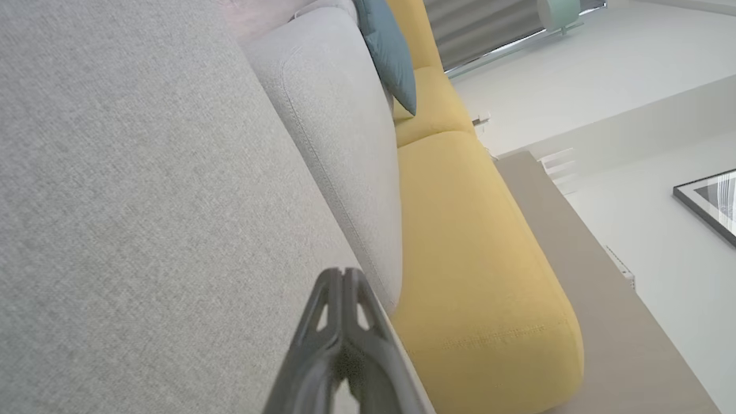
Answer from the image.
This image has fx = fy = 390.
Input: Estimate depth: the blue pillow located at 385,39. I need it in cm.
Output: 166.1 cm
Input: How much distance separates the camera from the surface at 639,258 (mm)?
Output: 1505 mm
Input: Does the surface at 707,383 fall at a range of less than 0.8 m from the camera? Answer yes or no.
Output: No
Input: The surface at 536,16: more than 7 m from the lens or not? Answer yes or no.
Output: No
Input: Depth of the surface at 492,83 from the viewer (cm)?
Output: 298.6 cm
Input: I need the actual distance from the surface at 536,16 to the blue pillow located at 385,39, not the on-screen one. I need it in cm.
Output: 249.6 cm
